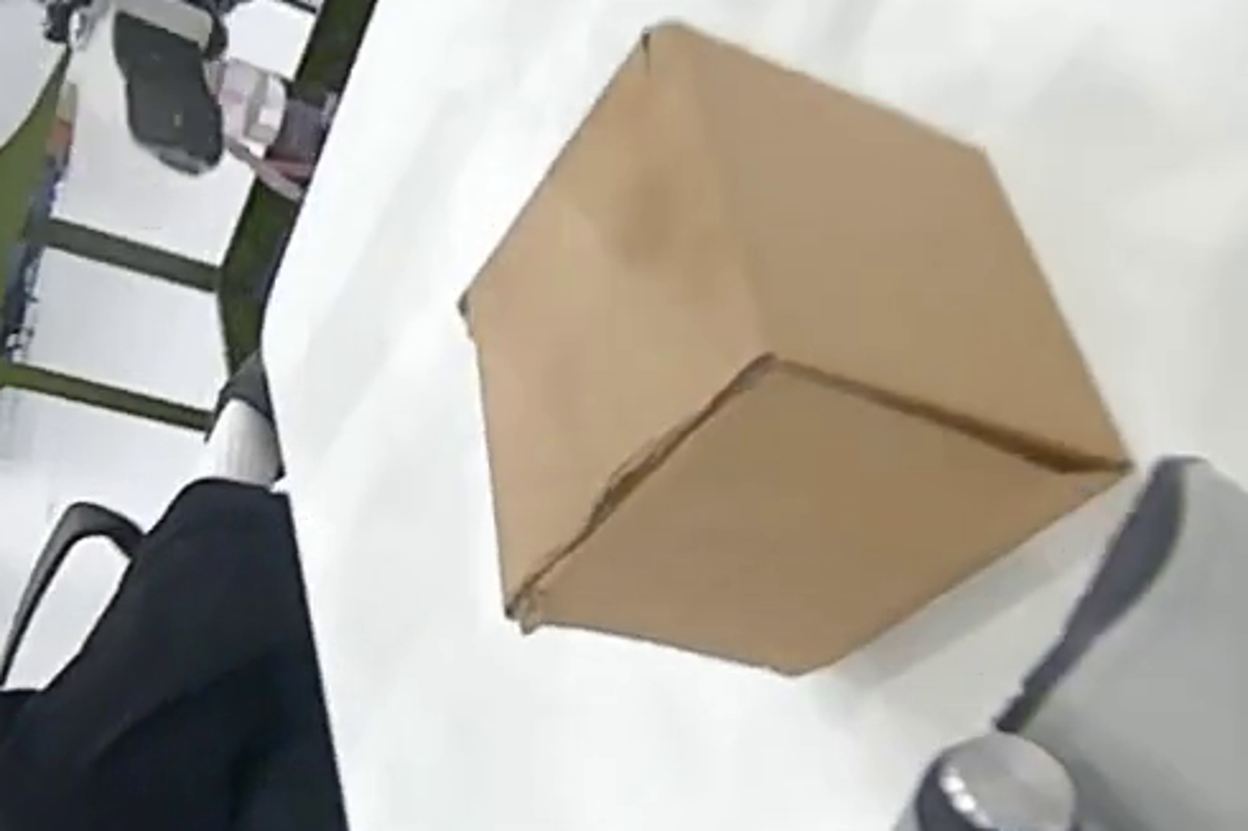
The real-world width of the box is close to 11.3 centimetres.
